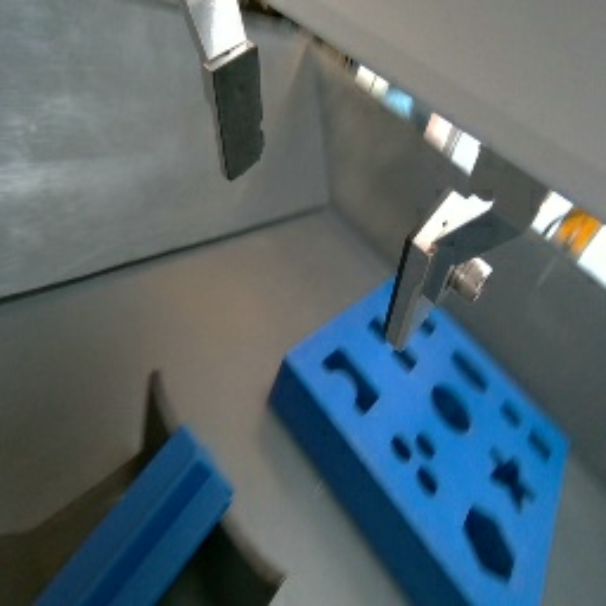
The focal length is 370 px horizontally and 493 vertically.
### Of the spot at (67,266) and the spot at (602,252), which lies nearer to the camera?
the spot at (67,266)

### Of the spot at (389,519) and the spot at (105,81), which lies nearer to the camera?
the spot at (389,519)

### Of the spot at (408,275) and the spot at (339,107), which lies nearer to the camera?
the spot at (408,275)

